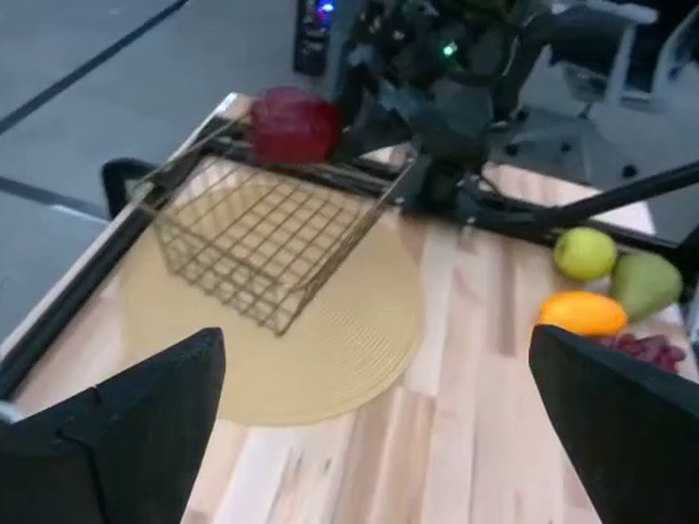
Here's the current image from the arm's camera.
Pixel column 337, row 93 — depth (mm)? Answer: 417 mm
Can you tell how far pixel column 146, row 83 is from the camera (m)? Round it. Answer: 2.56 m
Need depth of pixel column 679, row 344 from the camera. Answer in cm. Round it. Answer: 62 cm
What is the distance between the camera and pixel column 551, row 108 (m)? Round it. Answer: 2.89 m
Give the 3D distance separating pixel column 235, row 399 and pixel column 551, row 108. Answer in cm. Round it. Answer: 296 cm
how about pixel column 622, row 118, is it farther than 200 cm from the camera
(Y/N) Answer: Y
